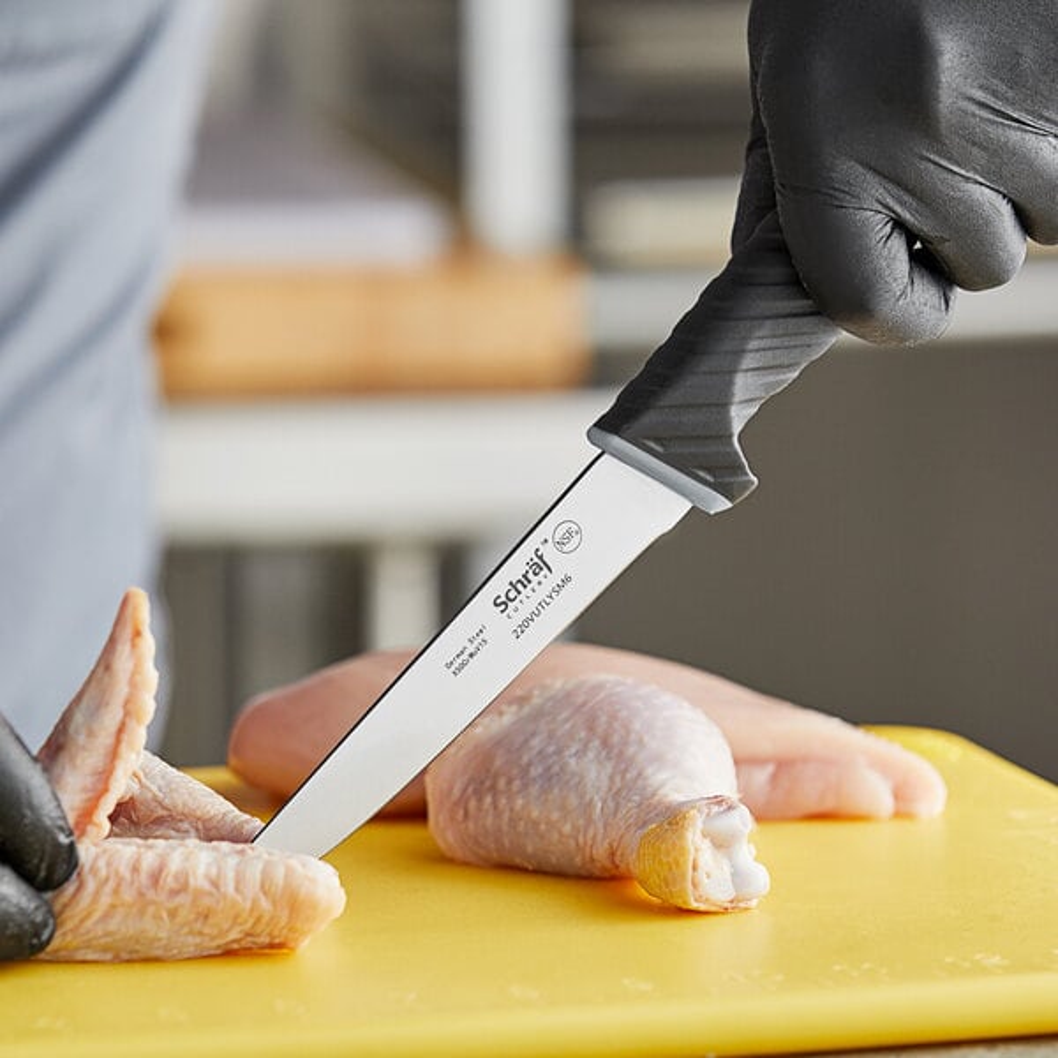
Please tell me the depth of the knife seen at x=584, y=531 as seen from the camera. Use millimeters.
832 mm.
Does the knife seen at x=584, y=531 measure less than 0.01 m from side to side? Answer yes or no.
No.
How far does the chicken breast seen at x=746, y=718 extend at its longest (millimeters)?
206 mm.
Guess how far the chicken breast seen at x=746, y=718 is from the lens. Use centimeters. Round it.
92 cm.
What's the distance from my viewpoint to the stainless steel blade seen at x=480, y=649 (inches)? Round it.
33 in.
